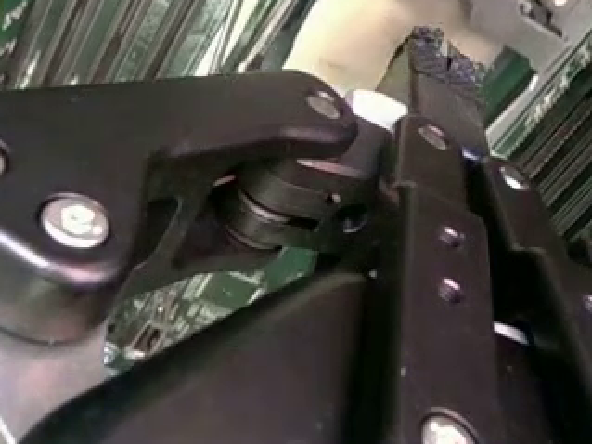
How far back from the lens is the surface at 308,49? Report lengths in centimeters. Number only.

16.6

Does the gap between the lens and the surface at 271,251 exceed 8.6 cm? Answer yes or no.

Yes

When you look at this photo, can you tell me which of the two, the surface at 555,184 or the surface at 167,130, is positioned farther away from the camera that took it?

surface at 555,184

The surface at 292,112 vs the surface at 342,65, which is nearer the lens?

surface at 292,112

